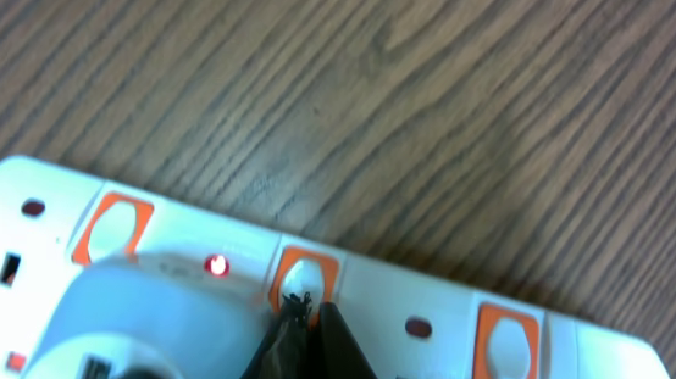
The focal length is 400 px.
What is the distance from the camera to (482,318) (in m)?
0.107

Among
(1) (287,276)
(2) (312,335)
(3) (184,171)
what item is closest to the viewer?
(2) (312,335)

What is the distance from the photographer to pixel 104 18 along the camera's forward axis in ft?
0.458

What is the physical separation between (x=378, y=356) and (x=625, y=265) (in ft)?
0.288

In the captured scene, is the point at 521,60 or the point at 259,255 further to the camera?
the point at 521,60

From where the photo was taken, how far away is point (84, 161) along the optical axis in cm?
13.4

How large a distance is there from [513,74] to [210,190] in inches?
4.37

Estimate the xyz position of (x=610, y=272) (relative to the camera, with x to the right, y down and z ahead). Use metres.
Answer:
(0.086, 0.026, 0.131)

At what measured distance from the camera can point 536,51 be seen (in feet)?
0.454

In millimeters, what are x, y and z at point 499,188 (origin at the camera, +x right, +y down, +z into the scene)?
(53, 0, 133)

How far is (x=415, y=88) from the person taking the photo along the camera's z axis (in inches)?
5.38

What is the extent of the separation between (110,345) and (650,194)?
0.520 ft

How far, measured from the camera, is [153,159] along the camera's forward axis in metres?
0.134

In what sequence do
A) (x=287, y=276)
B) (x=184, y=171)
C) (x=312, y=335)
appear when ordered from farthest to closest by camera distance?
(x=184, y=171)
(x=287, y=276)
(x=312, y=335)

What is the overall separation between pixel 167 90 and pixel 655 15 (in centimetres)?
17.2

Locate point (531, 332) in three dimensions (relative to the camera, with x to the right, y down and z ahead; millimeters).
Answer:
(50, 37, 107)

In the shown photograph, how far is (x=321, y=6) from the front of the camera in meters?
0.140

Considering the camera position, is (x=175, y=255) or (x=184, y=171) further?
(x=184, y=171)

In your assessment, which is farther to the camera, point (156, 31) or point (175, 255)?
point (156, 31)

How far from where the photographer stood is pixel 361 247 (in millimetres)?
131

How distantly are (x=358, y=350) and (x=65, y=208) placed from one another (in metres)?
0.091

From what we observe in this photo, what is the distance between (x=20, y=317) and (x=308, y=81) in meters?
0.111

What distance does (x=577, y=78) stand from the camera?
137 mm
